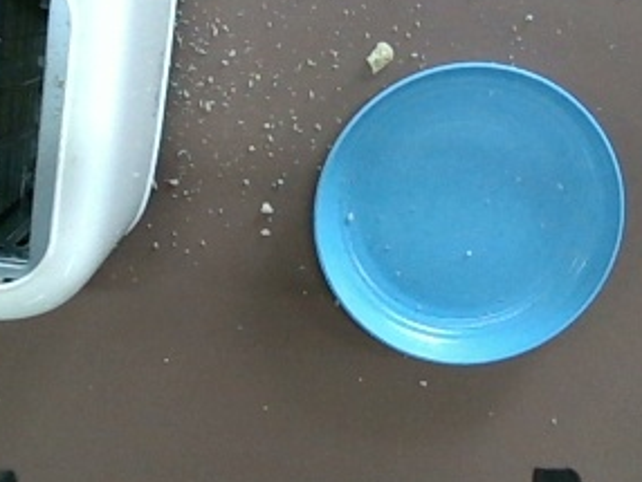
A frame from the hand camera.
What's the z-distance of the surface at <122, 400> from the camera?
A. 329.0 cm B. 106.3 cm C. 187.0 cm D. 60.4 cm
D

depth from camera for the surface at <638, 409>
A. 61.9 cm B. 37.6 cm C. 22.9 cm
A

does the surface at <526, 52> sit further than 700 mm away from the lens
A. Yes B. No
B

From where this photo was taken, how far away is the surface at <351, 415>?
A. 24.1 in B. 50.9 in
A

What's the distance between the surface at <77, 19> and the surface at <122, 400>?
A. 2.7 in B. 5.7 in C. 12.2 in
C

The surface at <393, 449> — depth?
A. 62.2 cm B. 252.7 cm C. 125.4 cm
A

